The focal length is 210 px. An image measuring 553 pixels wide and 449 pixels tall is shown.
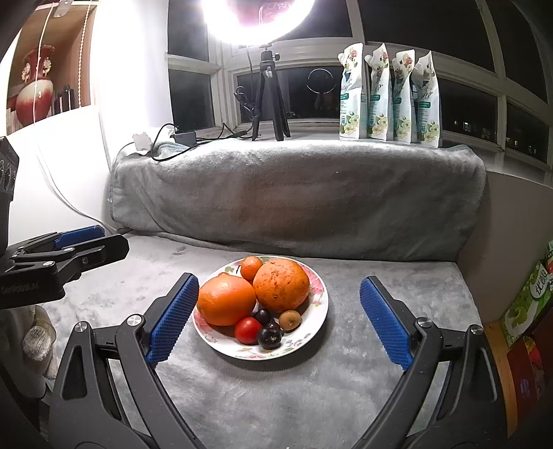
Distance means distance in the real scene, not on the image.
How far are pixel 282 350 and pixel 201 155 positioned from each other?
330 mm

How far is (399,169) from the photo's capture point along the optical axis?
26.9 centimetres

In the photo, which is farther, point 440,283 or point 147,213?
point 147,213

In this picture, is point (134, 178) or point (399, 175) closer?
point (399, 175)

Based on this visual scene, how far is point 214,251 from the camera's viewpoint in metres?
0.414

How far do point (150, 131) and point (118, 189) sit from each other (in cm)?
19.0

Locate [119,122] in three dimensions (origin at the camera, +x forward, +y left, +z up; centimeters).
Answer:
(45.3, 47.0, 28.2)

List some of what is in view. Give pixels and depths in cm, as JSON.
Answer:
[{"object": "red tomato", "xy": [248, 331], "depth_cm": 21.6}, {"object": "small brown fruit", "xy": [289, 319], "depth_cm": 23.4}, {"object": "floral plate", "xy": [320, 311], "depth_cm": 23.8}, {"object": "tripod", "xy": [276, 109], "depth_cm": 38.7}, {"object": "blanket-covered ledge", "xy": [297, 193], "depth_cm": 32.7}]

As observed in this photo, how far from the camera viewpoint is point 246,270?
0.298 meters

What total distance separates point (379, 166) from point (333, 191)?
80 millimetres

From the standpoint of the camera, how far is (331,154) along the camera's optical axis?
0.293 meters

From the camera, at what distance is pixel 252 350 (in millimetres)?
200

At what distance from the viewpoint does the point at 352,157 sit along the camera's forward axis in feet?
0.935

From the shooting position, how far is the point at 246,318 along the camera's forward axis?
0.229m

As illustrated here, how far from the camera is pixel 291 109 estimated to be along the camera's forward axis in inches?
40.51

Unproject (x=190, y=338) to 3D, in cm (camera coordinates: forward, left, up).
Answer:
(23.5, 11.7, -16.1)

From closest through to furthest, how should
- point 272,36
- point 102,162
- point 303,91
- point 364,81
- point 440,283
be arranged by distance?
point 440,283, point 272,36, point 364,81, point 102,162, point 303,91

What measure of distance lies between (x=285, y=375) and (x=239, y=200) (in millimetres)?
271
